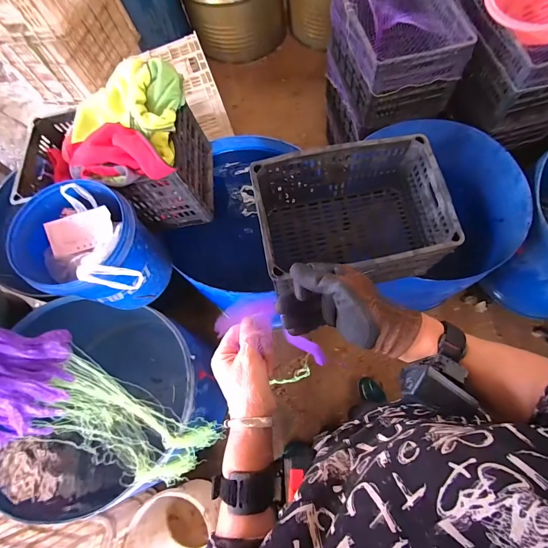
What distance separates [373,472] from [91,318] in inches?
44.80

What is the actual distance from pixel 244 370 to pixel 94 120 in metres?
0.914

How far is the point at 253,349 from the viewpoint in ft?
1.129

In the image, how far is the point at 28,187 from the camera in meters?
0.929

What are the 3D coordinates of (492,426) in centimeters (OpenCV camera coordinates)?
(15.0, 10.4, 20.0)

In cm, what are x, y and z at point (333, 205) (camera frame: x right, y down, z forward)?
(18.0, -19.9, 92.3)

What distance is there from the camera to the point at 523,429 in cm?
19.2

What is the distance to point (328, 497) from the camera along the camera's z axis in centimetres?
23.8

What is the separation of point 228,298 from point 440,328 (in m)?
0.720

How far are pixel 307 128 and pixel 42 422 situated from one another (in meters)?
1.783

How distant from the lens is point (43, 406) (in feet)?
2.254

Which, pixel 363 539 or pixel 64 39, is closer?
pixel 363 539

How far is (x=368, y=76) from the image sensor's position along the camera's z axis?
942 mm

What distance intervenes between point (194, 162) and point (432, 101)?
30.40 inches

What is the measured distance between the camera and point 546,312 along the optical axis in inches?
42.01

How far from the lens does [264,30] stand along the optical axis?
75.11 inches

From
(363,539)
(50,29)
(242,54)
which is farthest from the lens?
(242,54)

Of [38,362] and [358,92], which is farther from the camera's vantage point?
[358,92]

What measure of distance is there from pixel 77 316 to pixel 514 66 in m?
1.523

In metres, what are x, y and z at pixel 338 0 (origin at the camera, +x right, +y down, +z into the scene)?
(0.210, -0.850, 1.010)

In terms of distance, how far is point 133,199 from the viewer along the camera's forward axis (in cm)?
88.3

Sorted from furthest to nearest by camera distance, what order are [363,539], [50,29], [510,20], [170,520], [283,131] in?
[283,131] > [50,29] > [170,520] > [510,20] > [363,539]

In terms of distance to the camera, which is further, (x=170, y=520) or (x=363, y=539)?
(x=170, y=520)
